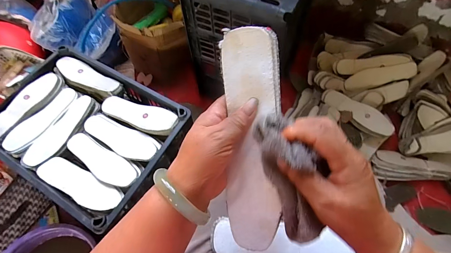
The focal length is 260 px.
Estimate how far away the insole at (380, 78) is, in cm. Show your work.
Endpoints: (343, 84), (417, 69)
Physical size: about 26.3 cm
Size in the image = sqrt((417 - 343)^2 + (84 - 69)^2) = 76 px
Depth = focal length * physical size / size in the image = 260 * 26.3 / 76 = 90.0 cm
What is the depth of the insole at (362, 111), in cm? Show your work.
Endpoints: (322, 96), (394, 132)
Physical size: about 26.9 cm
Size in the image = sqrt((394 - 322)^2 + (132 - 96)^2) = 80 px
Depth = focal length * physical size / size in the image = 260 * 26.9 / 80 = 87.4 cm
